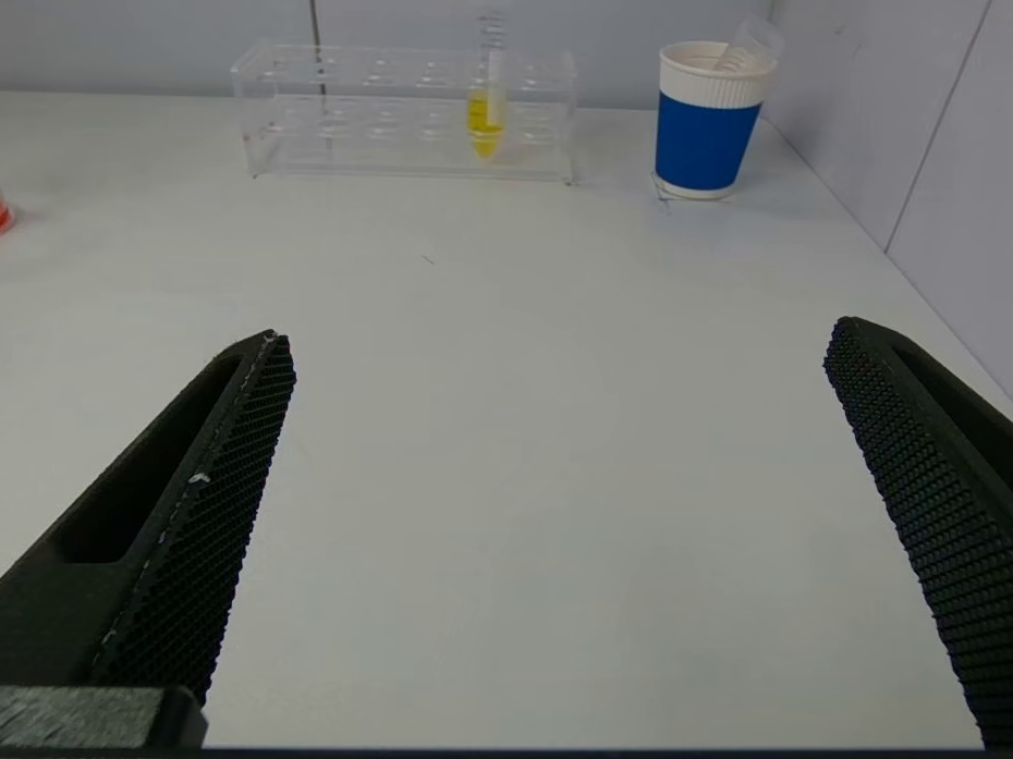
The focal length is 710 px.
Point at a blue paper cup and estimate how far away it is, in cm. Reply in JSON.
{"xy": [710, 98], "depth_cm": 45.5}
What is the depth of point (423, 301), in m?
0.39
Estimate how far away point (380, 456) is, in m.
0.30
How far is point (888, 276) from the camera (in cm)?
43.4
